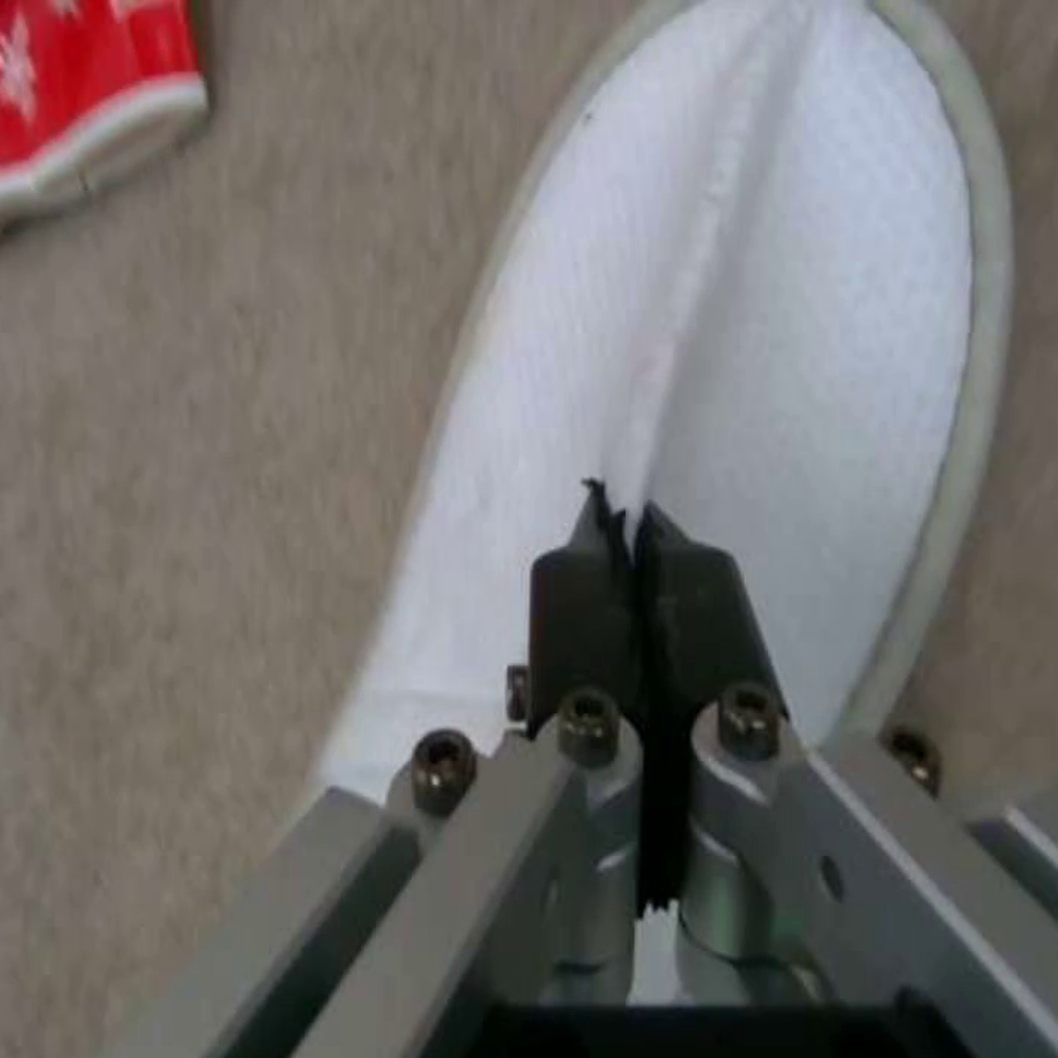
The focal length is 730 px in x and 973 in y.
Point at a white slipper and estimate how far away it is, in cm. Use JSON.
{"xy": [740, 317], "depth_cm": 14.9}
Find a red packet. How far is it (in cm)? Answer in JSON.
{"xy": [36, 98], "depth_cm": 27.9}
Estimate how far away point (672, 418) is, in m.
0.145
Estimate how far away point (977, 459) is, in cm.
13.9
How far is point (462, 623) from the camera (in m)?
0.168
